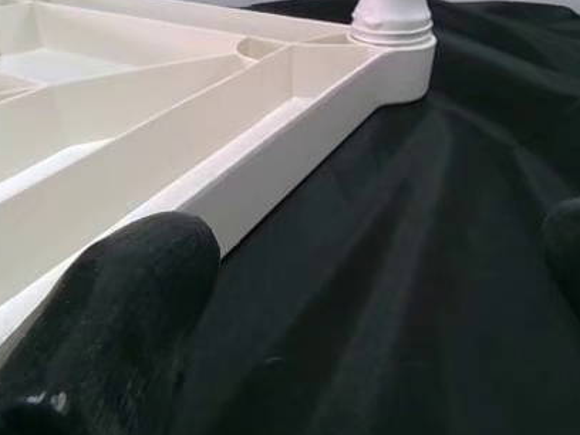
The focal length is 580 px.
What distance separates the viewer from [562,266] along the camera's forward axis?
0.302ft

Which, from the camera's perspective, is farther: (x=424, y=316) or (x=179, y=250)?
(x=424, y=316)

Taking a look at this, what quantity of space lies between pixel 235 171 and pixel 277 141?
0.096ft

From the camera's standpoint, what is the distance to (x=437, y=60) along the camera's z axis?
1.071 feet

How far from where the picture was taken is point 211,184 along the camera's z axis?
184 millimetres

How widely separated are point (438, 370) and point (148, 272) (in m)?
0.106

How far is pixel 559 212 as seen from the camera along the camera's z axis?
94mm

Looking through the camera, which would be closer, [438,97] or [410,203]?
[410,203]

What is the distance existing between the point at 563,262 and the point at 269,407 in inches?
3.47

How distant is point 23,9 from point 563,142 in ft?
1.160

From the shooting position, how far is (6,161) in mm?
247

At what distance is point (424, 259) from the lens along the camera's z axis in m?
0.199

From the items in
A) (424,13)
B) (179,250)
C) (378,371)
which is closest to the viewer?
(179,250)

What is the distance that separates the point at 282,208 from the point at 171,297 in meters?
0.155

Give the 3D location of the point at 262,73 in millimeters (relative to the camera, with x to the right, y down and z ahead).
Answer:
(-13, -71, 281)

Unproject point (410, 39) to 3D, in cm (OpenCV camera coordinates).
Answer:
(6.5, -9.7, 30.1)

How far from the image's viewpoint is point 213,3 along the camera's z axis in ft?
1.641

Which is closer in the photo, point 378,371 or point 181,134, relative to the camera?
point 378,371

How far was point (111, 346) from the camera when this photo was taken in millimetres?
65

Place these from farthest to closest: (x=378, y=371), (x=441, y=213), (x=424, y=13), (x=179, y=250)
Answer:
(x=424, y=13) → (x=441, y=213) → (x=378, y=371) → (x=179, y=250)

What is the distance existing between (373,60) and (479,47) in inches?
3.52

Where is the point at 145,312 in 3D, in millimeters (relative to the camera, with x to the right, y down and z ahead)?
(-18, 11, 73)

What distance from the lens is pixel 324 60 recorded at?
30.3cm
